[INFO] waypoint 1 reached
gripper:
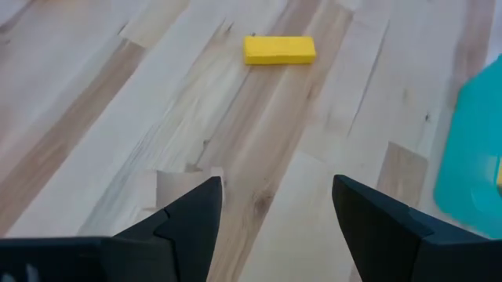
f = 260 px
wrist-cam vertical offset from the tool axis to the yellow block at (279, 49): up by 6 cm
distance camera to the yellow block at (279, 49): 26 cm
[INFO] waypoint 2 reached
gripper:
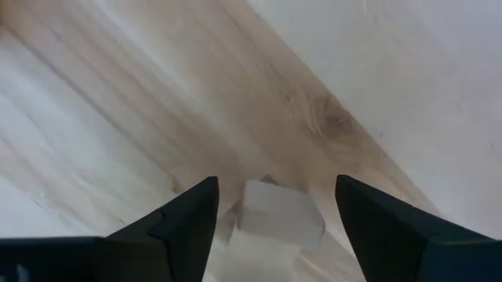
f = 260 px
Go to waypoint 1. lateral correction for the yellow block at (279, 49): right
